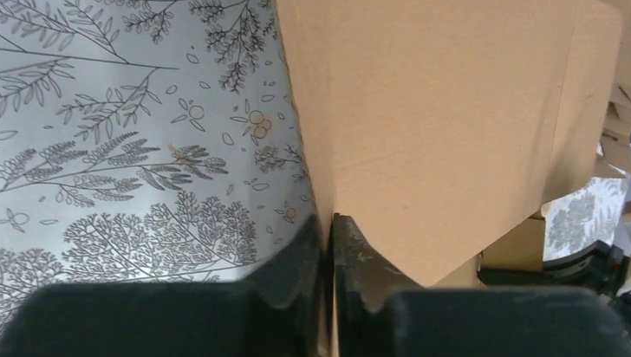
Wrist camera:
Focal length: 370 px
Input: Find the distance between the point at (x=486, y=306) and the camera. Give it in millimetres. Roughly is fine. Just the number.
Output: 31
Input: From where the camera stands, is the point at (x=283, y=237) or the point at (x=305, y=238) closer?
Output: point at (x=305, y=238)
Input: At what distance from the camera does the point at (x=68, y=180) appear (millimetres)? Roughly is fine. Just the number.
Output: 190
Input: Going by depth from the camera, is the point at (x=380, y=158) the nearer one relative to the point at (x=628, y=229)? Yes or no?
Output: Yes.
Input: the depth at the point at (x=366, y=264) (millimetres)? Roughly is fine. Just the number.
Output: 90
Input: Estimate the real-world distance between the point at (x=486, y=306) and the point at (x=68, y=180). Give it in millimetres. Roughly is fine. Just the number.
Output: 209
